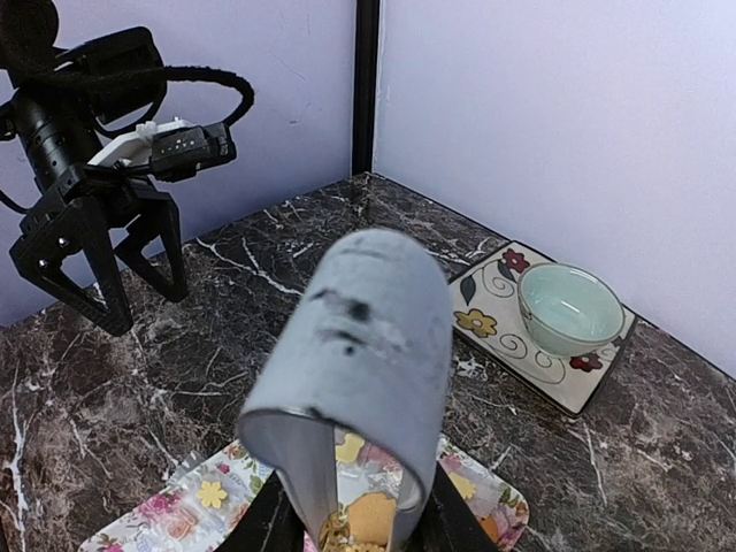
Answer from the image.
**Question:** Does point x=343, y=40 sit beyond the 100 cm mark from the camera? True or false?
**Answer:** False.

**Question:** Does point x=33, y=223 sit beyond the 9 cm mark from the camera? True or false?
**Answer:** True.

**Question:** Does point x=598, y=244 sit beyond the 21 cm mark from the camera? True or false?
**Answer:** True.

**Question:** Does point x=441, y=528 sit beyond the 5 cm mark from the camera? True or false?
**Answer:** True.

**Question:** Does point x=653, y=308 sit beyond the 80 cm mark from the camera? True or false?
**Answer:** False.

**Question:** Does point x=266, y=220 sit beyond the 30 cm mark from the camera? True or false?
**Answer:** True.

